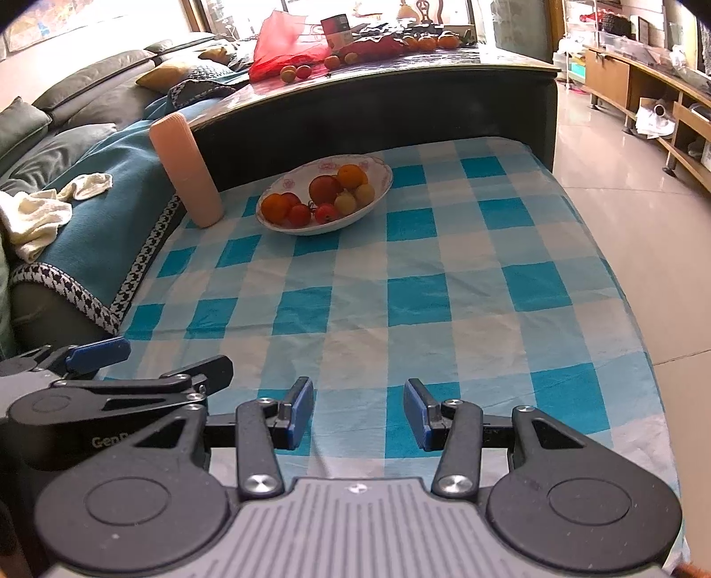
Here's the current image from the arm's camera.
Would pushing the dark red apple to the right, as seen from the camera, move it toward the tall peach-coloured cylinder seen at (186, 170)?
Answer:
no
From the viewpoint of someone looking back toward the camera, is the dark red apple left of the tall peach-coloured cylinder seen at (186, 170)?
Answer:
yes
